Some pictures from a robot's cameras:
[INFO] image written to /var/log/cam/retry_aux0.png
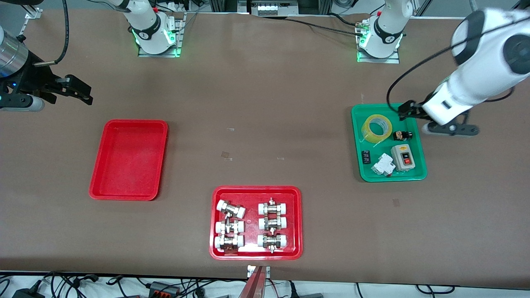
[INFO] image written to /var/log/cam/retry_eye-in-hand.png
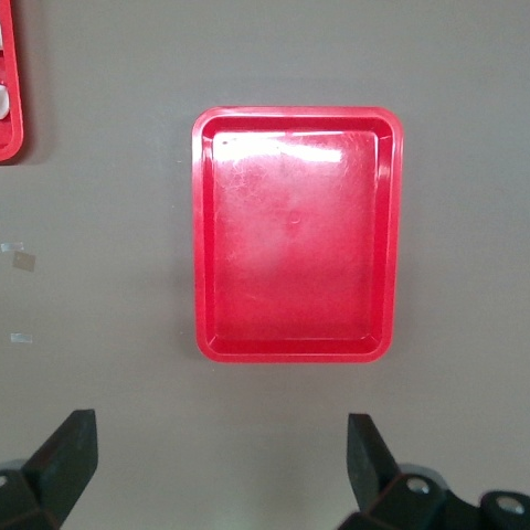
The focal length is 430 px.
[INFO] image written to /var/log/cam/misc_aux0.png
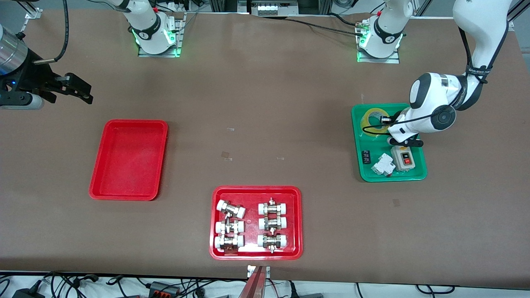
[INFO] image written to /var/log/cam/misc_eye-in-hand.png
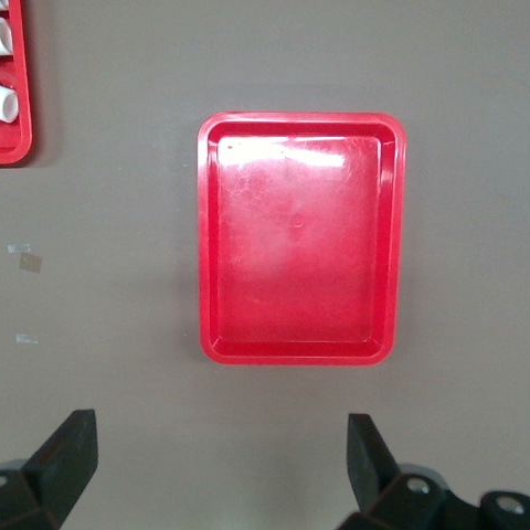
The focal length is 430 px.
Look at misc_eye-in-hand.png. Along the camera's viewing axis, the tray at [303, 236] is 58.8 cm out.
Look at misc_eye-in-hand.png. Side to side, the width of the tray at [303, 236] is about 26.6 cm.
